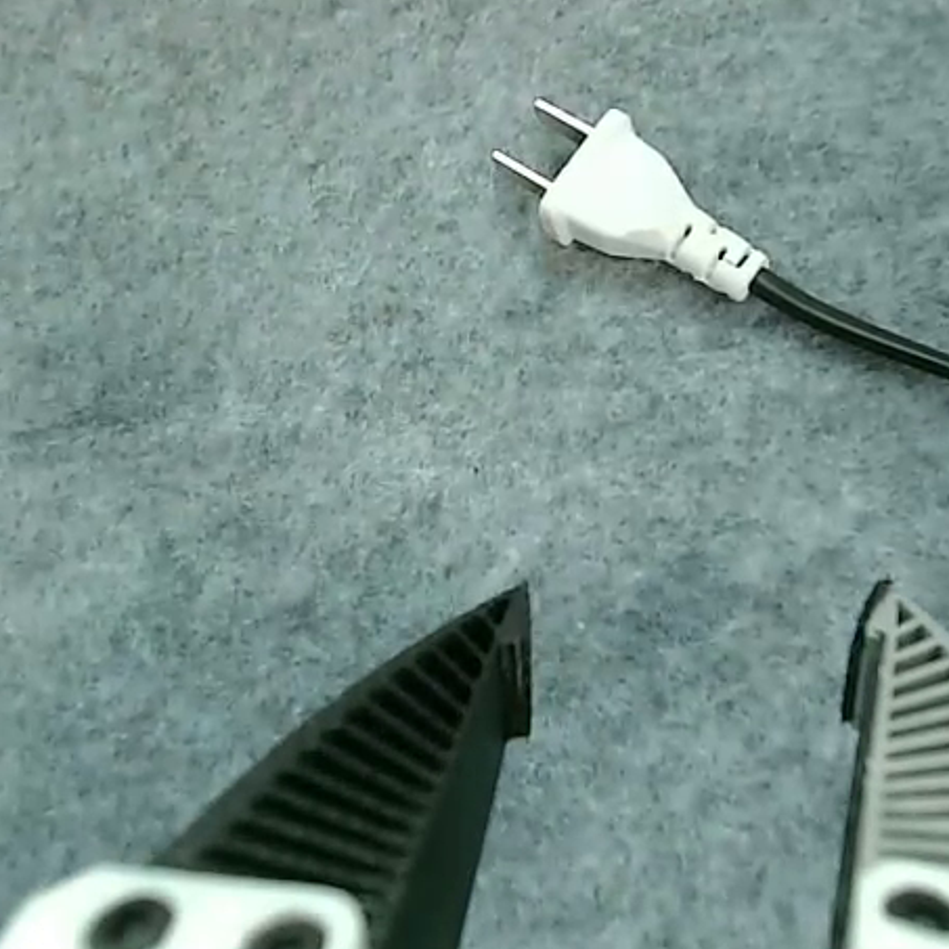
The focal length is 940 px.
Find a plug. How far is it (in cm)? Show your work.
Position in the image: (614, 200)
Endpoints: (591, 247), (671, 168)
Apparent span = sqrt((671 - 591)^2 + (247 - 168)^2) = 112 px
Real span ≈ 1.9 cm
Depth = focal length * real span / apparent span = 940 * 1.9 / 112 = 15.9 cm
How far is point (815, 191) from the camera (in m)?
0.17
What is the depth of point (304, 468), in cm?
17.5
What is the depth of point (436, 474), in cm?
16.9
